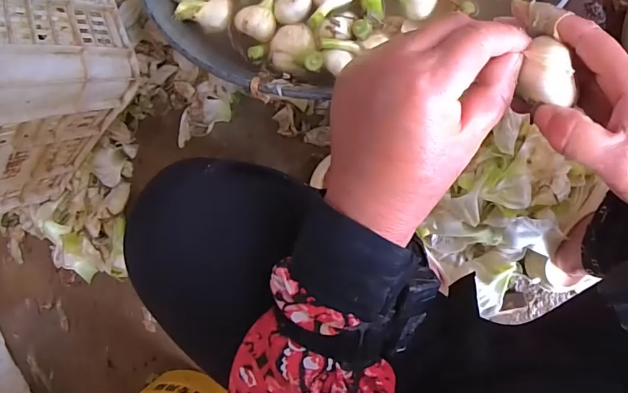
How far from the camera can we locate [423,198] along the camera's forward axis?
21.4 centimetres

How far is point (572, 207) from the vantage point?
0.52 metres

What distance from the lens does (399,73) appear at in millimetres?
194

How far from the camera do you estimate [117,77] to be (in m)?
0.54

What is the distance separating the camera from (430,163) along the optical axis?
0.20 metres

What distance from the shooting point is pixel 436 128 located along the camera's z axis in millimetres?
197

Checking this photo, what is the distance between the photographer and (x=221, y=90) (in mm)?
664

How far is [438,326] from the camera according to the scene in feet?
1.18

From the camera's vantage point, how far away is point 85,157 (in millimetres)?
659
